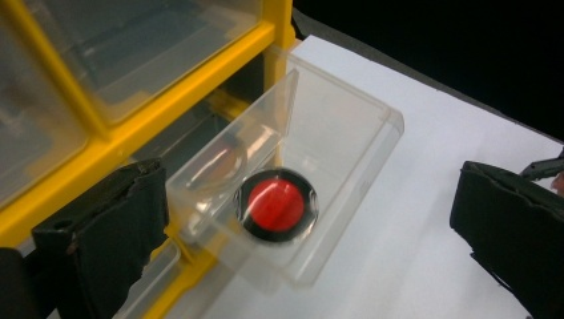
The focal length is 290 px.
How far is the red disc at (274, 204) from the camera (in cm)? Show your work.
Real span: about 4.0 cm
Endpoints: (249, 204), (303, 204)
Apparent span = 303 - 249 = 54 px
Distance from the camera = focal length * real span / apparent span = 290 * 4.0 / 54 = 21.5 cm
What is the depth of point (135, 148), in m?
0.133
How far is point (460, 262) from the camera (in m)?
0.321
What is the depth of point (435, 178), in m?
0.382
